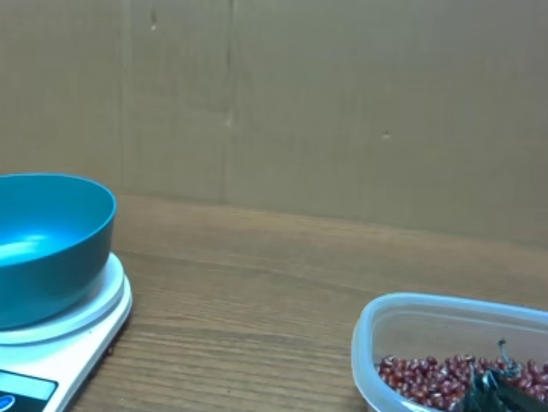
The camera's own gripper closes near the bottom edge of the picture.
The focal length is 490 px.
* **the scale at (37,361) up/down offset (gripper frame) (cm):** 16.0 down
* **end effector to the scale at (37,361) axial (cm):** 19.5
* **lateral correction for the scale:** left
